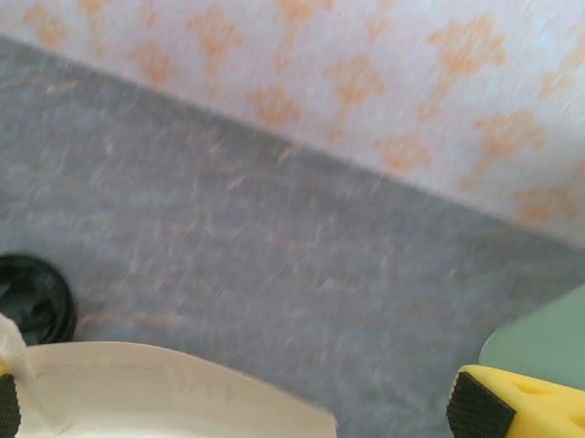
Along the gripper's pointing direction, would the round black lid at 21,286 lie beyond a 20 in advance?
No
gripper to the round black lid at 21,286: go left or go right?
Left!
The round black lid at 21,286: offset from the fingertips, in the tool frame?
Left 6.5 in, then down 4.8 in, then forward 8.5 in
